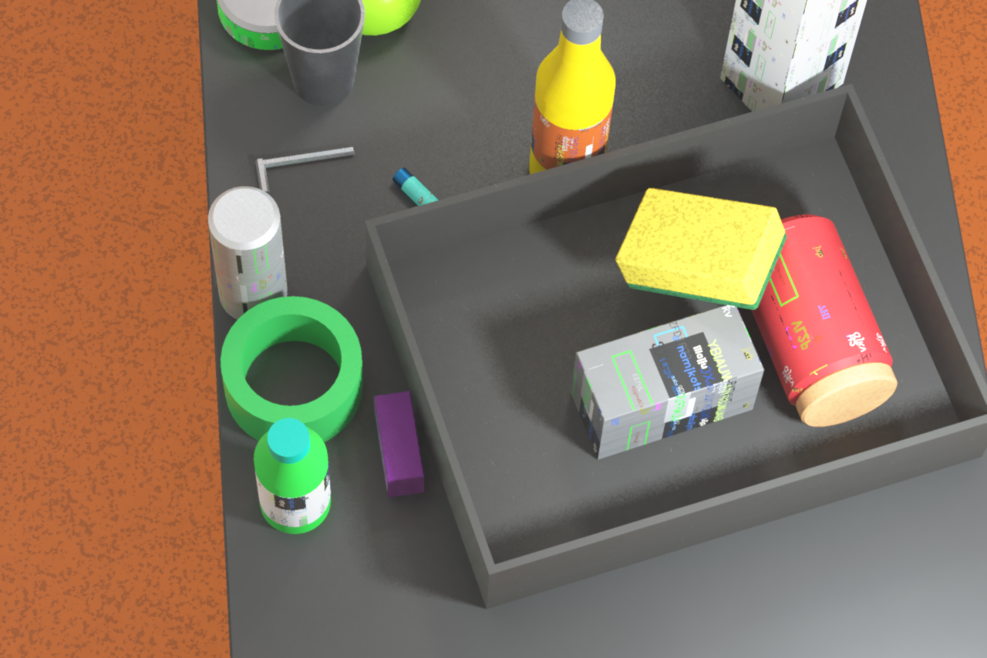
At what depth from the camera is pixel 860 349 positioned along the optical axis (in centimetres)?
200.3

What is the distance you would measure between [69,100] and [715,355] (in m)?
1.37

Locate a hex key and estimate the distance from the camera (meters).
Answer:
(295,159), 2.149 meters

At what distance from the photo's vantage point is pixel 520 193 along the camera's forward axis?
2.08 m

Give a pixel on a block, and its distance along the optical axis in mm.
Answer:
(399, 444), 2018 mm

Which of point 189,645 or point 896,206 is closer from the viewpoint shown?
point 896,206

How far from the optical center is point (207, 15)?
2211 mm

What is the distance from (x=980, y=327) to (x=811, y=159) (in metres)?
0.97

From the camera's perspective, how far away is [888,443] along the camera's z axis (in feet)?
6.76

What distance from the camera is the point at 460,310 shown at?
209.9cm

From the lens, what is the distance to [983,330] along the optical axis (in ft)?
10.09

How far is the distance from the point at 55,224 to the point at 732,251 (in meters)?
1.30

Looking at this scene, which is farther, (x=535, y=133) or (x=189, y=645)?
(x=189, y=645)

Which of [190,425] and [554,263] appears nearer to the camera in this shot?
[554,263]

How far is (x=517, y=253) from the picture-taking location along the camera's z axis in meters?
2.12

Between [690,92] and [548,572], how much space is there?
44.8 centimetres

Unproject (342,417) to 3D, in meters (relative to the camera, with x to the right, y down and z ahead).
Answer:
(-0.114, 0.067, 2.038)

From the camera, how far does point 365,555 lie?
2014 mm

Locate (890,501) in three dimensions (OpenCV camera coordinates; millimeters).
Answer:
(302, 131, 2044)
